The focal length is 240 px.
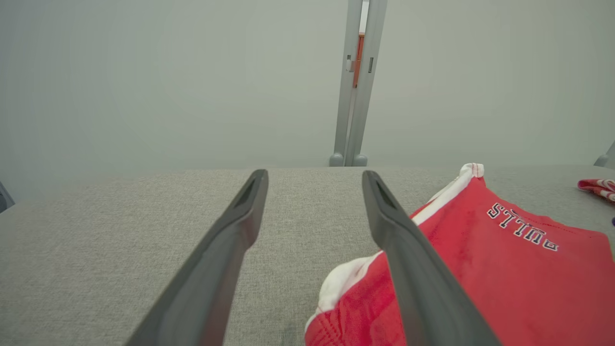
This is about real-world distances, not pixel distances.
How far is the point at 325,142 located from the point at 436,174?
35.0 cm

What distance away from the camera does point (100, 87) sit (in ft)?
1.775

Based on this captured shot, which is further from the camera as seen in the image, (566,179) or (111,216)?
(566,179)

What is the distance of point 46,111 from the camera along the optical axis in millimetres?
552

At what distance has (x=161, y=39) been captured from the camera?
19.84 inches

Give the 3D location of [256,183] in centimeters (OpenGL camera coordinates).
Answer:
(-2.0, -0.7, -9.3)

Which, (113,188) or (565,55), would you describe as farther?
(565,55)

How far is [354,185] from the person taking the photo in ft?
1.055

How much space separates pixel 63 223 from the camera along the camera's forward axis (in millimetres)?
242

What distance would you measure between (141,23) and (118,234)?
48.1 centimetres

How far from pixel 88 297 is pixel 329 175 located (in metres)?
0.282

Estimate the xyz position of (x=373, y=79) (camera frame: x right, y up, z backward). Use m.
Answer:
(0.163, 0.212, -0.578)

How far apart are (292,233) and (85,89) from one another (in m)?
0.647

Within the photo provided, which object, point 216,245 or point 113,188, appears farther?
point 113,188

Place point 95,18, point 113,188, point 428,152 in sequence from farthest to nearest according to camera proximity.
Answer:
1. point 428,152
2. point 95,18
3. point 113,188

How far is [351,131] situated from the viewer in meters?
0.649

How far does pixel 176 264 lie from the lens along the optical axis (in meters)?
0.199

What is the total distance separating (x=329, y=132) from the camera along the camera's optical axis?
650 mm

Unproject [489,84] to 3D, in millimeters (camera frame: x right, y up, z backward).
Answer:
(481, 211, -604)

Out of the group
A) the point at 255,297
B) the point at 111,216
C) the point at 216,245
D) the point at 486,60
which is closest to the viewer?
the point at 216,245

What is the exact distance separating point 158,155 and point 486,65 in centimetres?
89.2

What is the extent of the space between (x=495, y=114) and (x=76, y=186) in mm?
927

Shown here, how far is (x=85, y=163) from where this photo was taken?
633 mm
